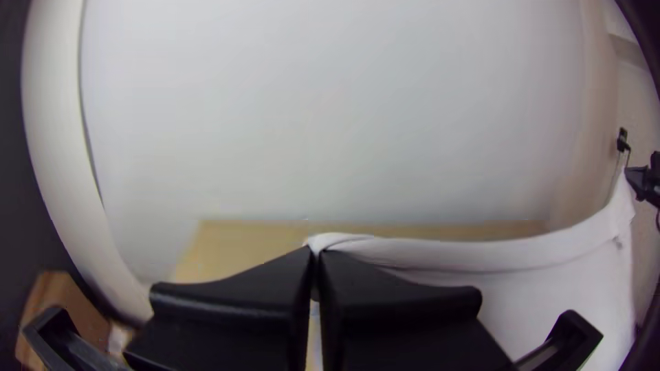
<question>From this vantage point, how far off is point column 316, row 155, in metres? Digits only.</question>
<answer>0.535</answer>
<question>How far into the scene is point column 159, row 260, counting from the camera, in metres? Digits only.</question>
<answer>0.667</answer>
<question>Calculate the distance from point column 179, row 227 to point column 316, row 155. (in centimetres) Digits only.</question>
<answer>44.3</answer>
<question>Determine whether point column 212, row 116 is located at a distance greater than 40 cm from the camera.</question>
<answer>yep</answer>
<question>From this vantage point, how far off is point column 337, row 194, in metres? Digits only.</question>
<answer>0.583</answer>
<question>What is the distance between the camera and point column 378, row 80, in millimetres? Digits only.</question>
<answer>460</answer>
